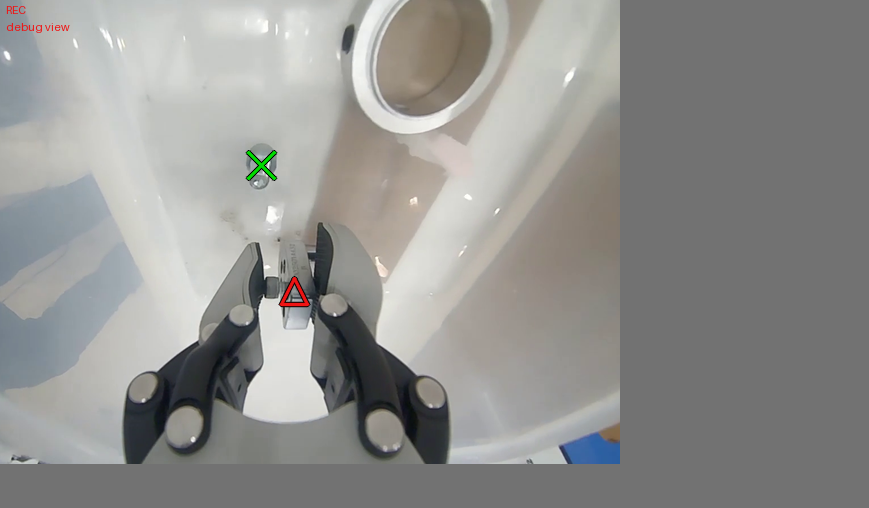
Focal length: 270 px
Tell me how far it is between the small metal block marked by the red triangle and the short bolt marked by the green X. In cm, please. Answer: 5.4 centimeters
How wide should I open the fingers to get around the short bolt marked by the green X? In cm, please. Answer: 1.3 centimeters
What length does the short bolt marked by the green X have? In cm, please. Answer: 1.9 centimeters
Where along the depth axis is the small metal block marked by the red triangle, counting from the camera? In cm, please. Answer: 10.9 centimeters
